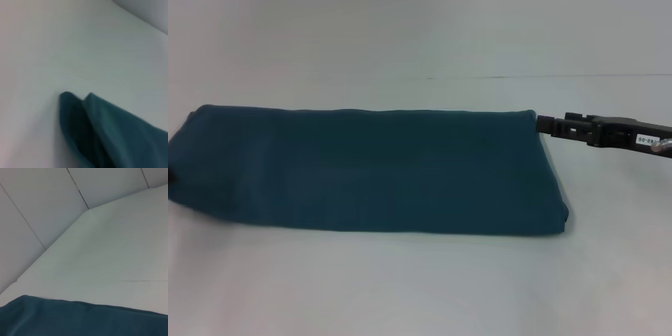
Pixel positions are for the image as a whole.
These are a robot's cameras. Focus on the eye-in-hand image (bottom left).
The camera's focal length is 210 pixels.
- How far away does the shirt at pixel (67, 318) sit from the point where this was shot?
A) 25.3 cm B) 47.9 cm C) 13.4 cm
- B)
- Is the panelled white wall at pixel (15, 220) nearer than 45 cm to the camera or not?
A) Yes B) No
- B)
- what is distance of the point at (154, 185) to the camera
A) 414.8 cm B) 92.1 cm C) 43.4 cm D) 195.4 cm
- B)
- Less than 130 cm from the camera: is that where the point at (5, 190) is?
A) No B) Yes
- B)
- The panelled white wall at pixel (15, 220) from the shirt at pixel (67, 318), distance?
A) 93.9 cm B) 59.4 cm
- B)
